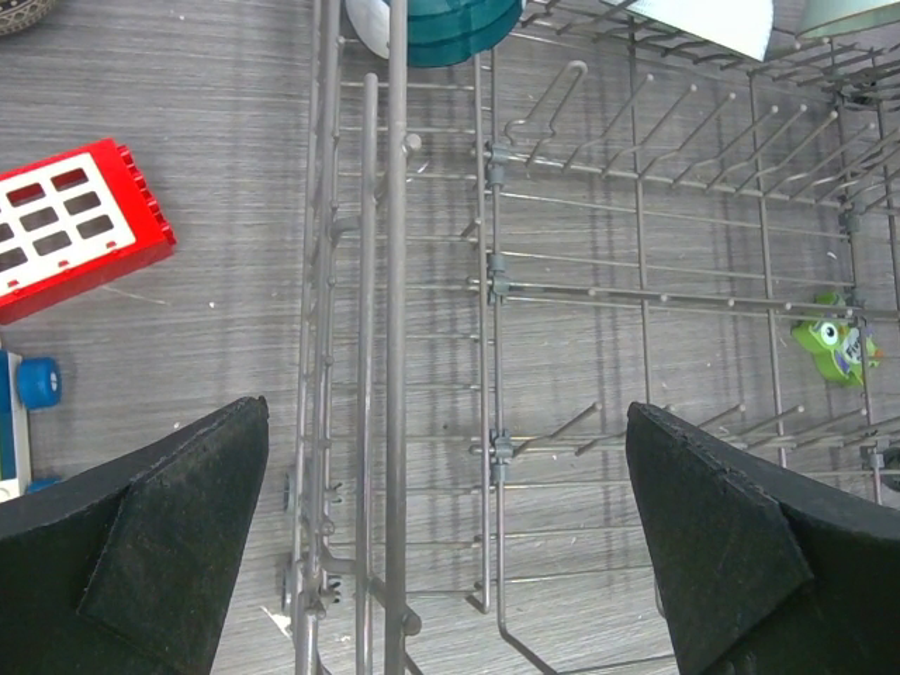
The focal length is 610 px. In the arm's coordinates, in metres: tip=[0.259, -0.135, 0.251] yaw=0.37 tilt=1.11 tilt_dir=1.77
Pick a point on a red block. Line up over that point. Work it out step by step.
Red block: at (55, 225)
Where the gripper would land: (326, 449)
Error right in the image ≈ -0.149 m
Error up in the image ≈ 0.111 m
Image right, in the arm's axes = (cos(yaw), sin(yaw)) = (cos(0.37), sin(0.37)) = (0.932, 0.362)
Image up, in the arm's axes = (-sin(yaw), cos(yaw)) = (-0.362, 0.932)
Move = error right × image right + error up × image up = -0.149 × (0.932, 0.362) + 0.111 × (-0.362, 0.932) = (-0.179, 0.050) m
Goal = tip + move = (0.259, -0.135) + (-0.179, 0.050) = (0.080, -0.085) m
Length of the move = √((-0.179)² + 0.050²) = 0.186 m
Lined up before moving (within 0.02 m)? 0.186 ≥ 0.02, so no
